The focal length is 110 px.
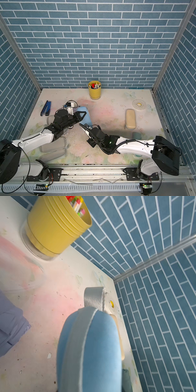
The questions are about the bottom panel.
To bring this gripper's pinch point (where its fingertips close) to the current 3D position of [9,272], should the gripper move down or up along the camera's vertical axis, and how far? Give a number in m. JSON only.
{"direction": "up", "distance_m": 0.099}

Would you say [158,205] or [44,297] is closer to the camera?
[44,297]

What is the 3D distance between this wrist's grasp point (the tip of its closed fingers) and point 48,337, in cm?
19.0

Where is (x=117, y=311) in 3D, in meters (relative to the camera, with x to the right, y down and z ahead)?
(0.115, 0.104, 0.667)

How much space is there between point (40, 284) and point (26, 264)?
56 millimetres

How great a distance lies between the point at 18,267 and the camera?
0.804 feet

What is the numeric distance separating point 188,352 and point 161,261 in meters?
0.495

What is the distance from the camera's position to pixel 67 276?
38.3 cm

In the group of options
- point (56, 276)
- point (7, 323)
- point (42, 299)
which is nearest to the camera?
point (7, 323)

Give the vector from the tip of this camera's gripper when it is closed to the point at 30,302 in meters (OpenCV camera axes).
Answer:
(-0.147, -0.039, 0.146)

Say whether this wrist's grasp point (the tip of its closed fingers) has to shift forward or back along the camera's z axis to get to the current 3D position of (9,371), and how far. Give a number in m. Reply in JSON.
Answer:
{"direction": "forward", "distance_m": 0.072}

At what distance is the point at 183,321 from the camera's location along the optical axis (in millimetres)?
605

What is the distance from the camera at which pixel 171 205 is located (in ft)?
1.569

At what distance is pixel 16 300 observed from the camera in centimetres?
21.5

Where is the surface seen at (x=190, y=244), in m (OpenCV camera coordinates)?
(0.512, -0.255, 0.675)

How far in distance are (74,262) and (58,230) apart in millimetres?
206

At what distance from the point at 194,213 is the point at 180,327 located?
502mm

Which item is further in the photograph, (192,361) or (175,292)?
(175,292)

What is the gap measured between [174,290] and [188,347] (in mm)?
281

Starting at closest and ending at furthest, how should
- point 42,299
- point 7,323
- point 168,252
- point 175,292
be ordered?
point 7,323
point 42,299
point 175,292
point 168,252

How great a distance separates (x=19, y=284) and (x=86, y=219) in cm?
23.8

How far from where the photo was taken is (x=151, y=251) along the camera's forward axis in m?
0.694

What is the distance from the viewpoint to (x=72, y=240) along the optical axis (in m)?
0.282

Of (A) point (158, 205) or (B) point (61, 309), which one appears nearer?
(B) point (61, 309)

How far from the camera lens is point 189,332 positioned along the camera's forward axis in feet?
1.910

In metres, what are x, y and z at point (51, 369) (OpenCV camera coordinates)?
(-0.101, 0.153, 0.221)

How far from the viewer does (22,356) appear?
0.186 m
